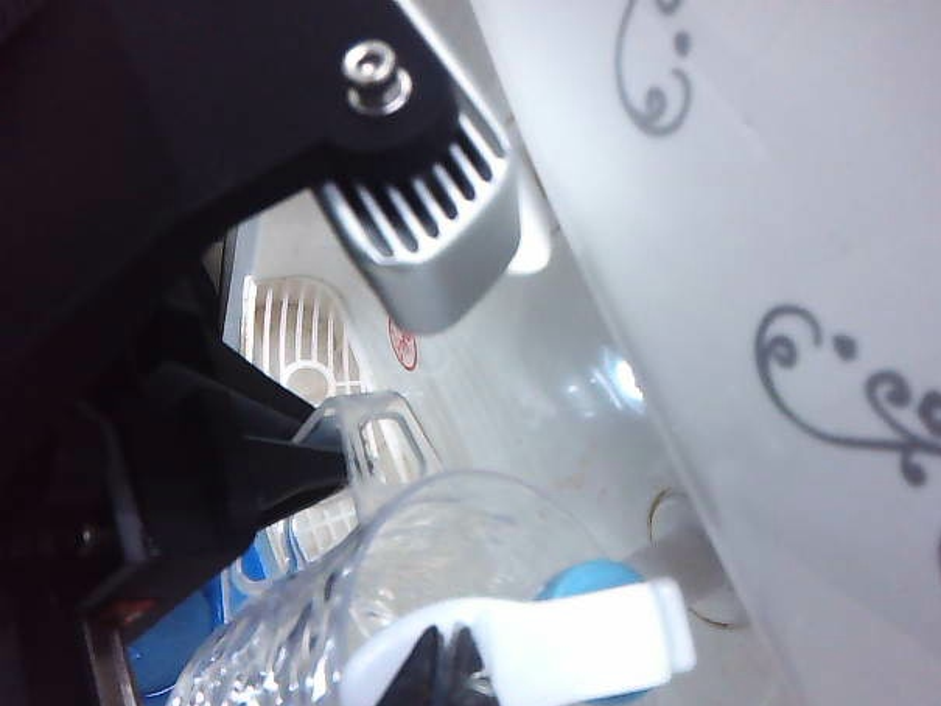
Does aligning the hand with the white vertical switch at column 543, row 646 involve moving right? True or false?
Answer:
true
